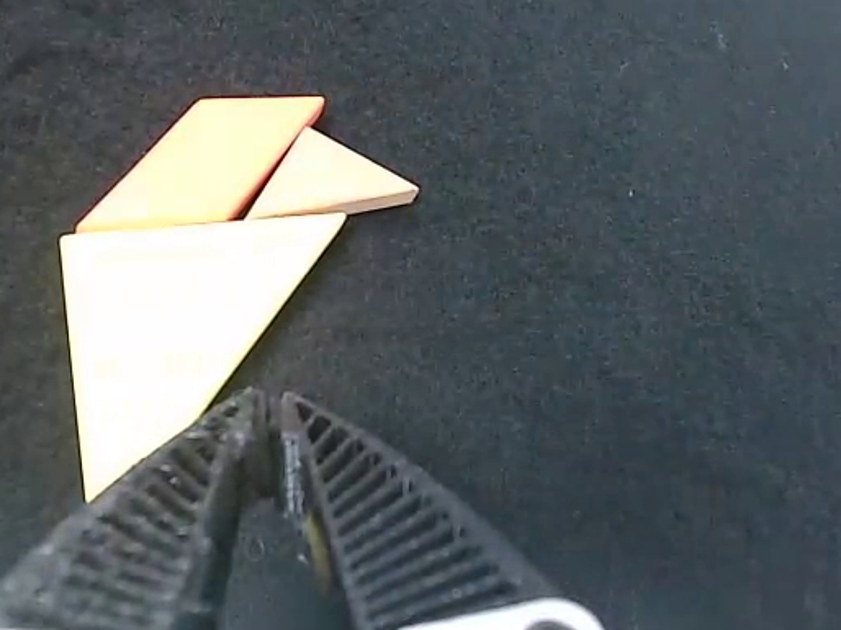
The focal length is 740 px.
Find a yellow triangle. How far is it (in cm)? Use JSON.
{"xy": [175, 318], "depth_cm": 17.0}
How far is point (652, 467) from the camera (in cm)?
19.1
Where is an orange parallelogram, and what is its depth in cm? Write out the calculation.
Position in the image: (200, 162)
Endpoints: (167, 133), (246, 209)
Size in pixels = √((246 − 167)² + (209 − 133)²) = 110 px
True size ≈ 2.8 cm
Depth = focal length × true size ÷ size in pixels = 740 × 2.8 ÷ 110 = 18.8 cm
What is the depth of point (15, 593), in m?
0.083
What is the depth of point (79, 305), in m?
0.166
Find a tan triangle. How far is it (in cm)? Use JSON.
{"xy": [331, 179], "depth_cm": 19.3}
